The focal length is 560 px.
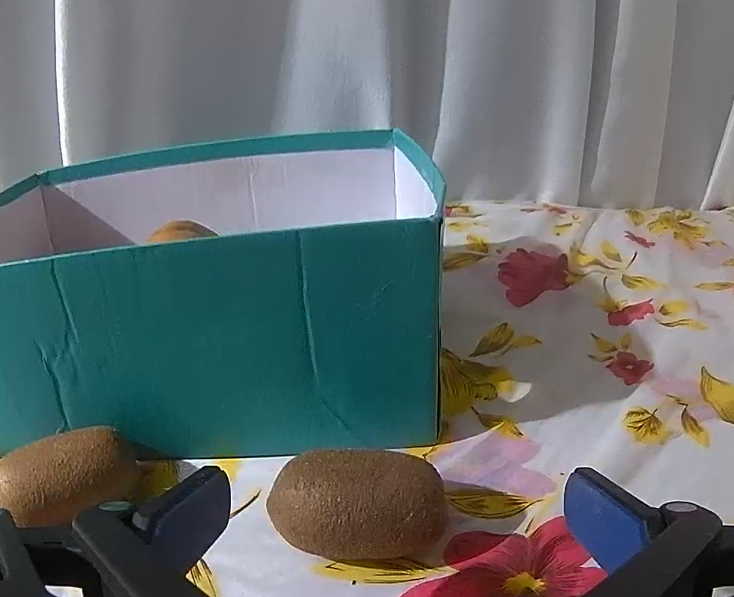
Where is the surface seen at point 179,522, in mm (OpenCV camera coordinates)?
(-34, 40, 94)

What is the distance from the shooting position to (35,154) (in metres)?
0.459

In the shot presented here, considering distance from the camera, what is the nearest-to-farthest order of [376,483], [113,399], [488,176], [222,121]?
[376,483] < [113,399] < [222,121] < [488,176]

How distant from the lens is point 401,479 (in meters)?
0.192

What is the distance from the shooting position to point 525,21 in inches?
17.60

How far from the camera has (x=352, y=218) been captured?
16.24 inches

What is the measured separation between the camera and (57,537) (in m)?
0.076

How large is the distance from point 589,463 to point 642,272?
22.4 centimetres

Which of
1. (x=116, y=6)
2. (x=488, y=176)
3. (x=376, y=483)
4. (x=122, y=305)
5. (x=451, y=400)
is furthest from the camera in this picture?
(x=488, y=176)

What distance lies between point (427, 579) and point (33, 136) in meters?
0.493

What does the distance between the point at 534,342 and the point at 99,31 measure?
42.1 cm

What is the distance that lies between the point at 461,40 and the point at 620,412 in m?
0.347

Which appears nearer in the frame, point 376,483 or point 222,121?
point 376,483

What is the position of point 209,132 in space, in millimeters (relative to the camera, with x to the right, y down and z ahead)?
(-142, -150, 485)

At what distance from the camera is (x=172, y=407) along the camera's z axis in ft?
0.782

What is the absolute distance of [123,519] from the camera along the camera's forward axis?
0.283ft

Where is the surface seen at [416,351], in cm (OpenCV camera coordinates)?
(2.0, 2.1, 23.2)

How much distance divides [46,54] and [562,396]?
49.3 cm

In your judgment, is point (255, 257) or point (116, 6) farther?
point (116, 6)

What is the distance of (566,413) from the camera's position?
0.266 metres

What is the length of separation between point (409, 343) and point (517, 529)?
0.284ft

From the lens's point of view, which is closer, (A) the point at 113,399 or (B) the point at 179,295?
(B) the point at 179,295

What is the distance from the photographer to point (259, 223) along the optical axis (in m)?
0.413
